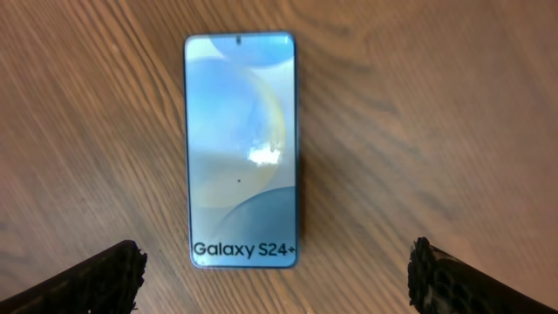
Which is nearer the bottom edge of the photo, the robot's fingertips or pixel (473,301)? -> Pixel (473,301) is nearer the bottom of the photo than the robot's fingertips.
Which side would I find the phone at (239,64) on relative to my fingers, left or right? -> From what I can see, left.
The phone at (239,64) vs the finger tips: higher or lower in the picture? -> The phone at (239,64) is higher in the picture.
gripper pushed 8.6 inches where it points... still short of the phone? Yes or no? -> no
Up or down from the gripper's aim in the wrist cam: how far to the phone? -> You need 1.8 inches up.
